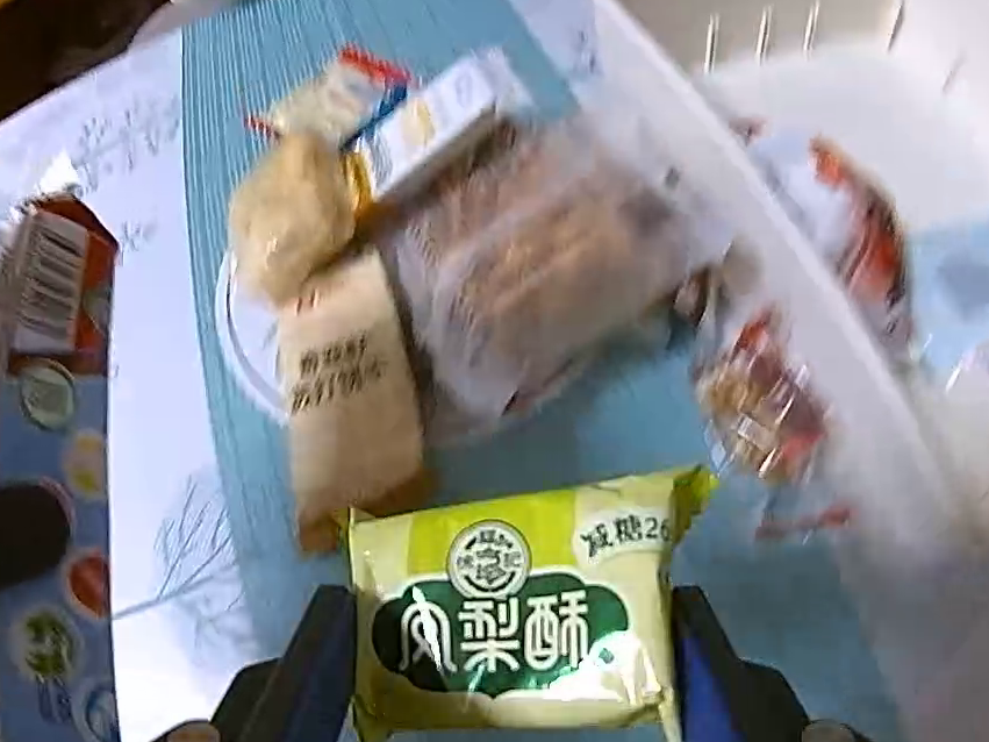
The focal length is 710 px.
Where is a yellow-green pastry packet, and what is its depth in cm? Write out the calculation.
Location: (518, 616)
Edge pixels: (528, 493), (530, 728)
Span in pixels = √((530 - 528)² + (728 - 493)²) = 235 px
Physical span ≈ 3.9 cm
Distance from the camera = focal length × physical span / span in pixels = 710 × 3.9 / 235 = 11.8 cm
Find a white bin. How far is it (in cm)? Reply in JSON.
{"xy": [855, 0], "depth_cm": 35.9}
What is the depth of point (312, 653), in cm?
10.0
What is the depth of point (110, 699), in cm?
12.5
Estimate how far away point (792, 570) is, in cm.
26.7
